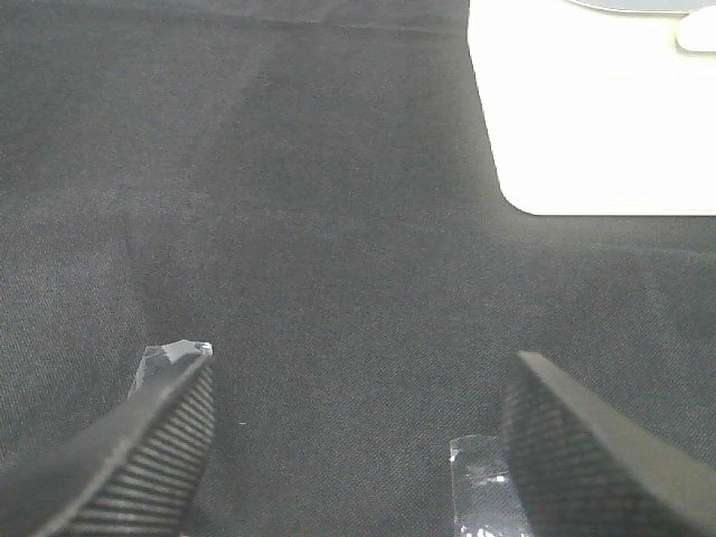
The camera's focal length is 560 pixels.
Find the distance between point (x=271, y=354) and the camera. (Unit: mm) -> 385 millimetres
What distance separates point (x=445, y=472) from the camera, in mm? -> 336 millimetres
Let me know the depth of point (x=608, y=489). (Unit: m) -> 0.078 metres
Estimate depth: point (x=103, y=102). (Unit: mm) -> 557 millimetres
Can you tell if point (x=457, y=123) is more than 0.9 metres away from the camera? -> No
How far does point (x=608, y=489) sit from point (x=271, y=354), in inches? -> 12.7 inches
